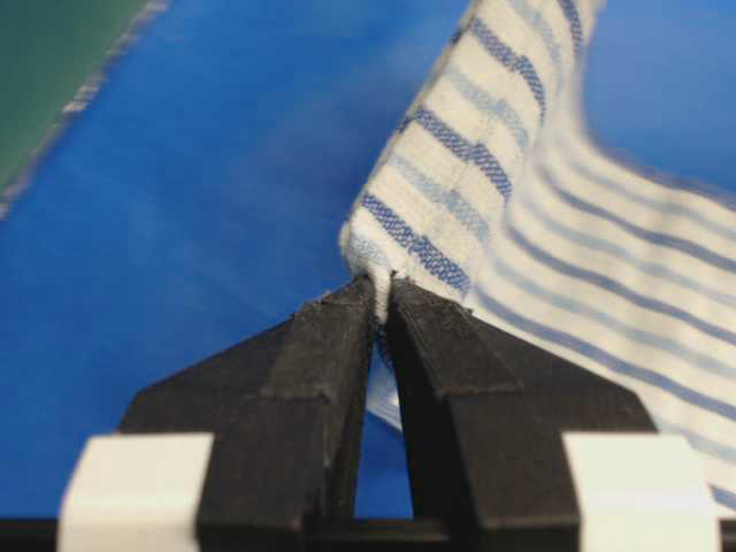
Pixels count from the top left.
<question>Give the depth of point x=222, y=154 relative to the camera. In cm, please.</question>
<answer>Around 28.8 cm</answer>
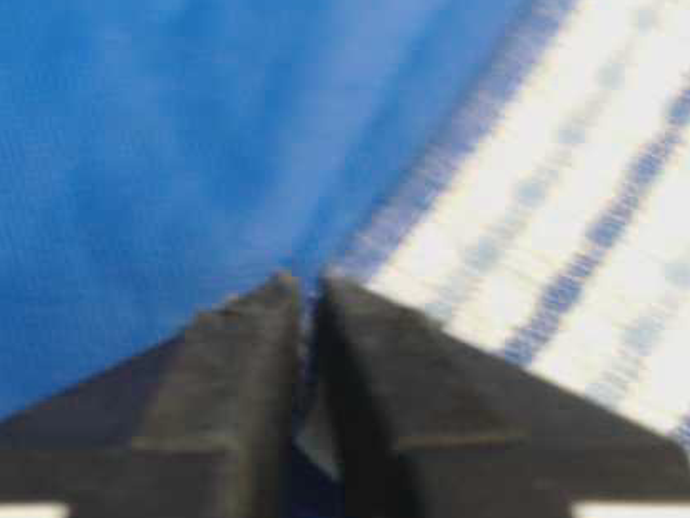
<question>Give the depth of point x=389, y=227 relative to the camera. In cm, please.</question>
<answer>Around 17.6 cm</answer>
